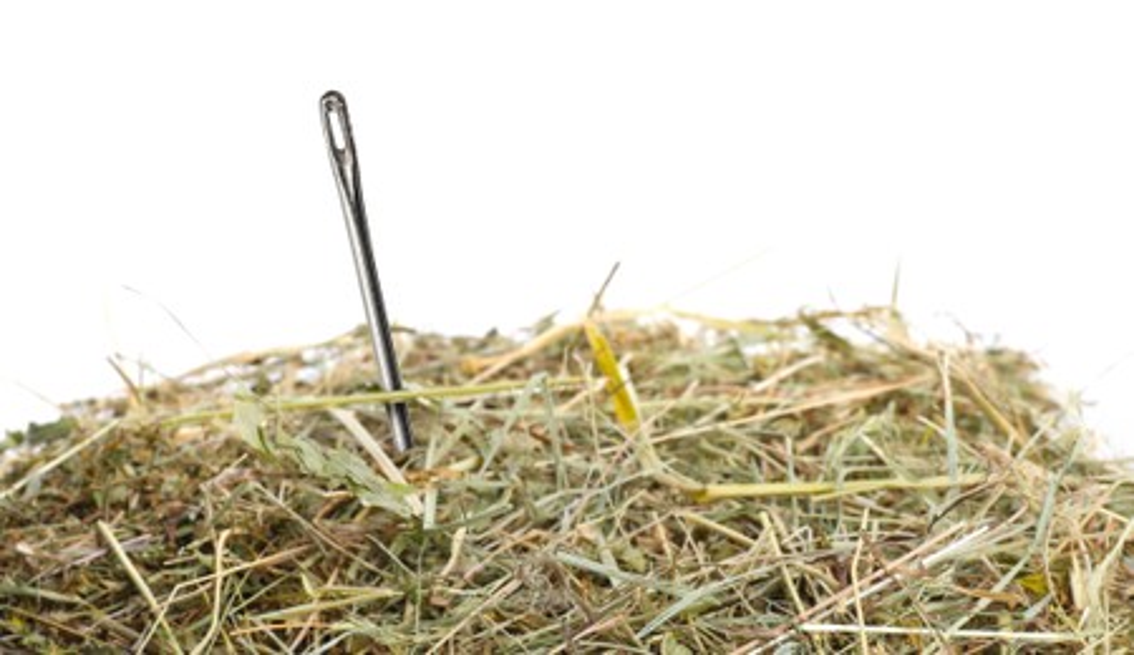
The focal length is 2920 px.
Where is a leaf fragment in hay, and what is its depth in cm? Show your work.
Position in the image: (321, 459)
Edges: (235, 416), (412, 510)
Span in pixels = √((412 - 235)² + (510 - 416)²) = 200 px
True span ≈ 2.8 cm
Distance from the camera = focal length · true span / span in pixels = 2920 · 2.8 / 200 = 40.9 cm
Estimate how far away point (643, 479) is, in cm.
43.6
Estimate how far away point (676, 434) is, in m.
0.451
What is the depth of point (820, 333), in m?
0.513
